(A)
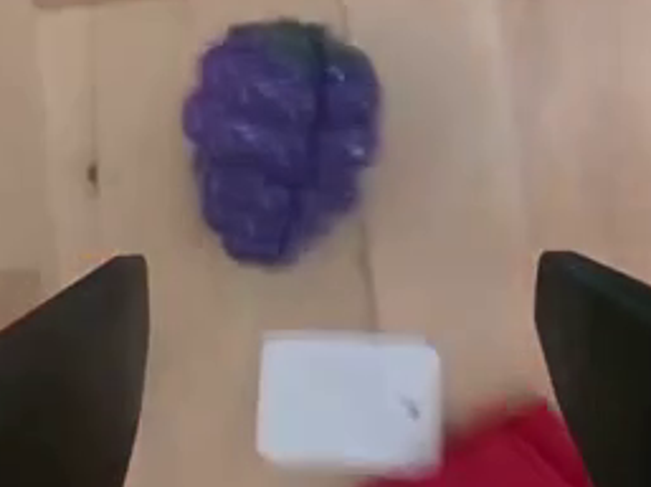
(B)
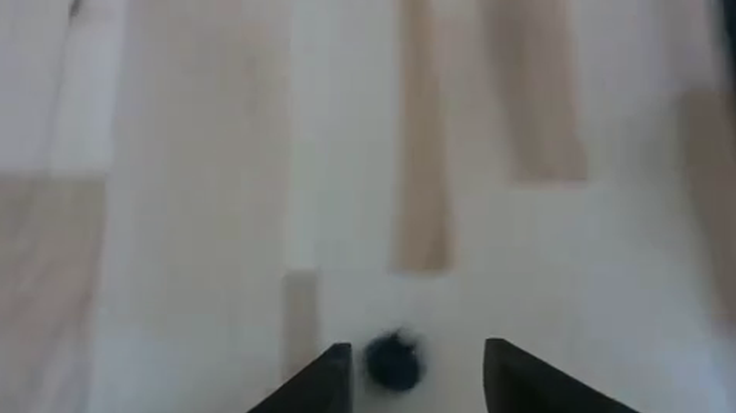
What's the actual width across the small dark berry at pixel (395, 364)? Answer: ~0.015 meters.
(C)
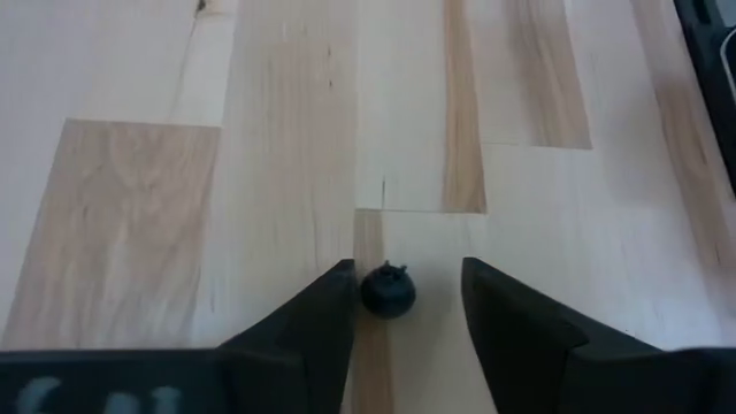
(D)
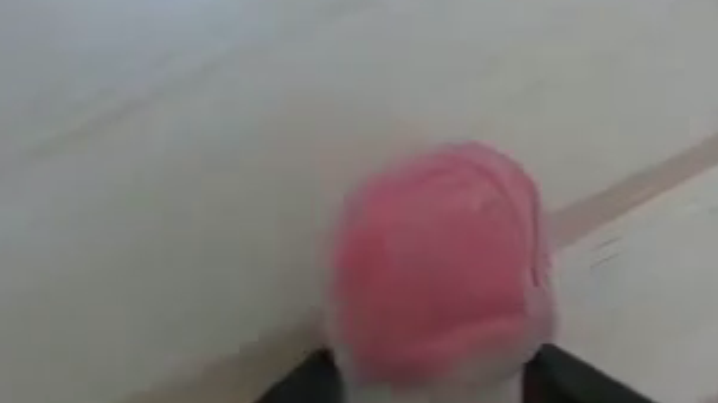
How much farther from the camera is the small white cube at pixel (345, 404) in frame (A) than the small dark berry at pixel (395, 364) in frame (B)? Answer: 0.101 meters.
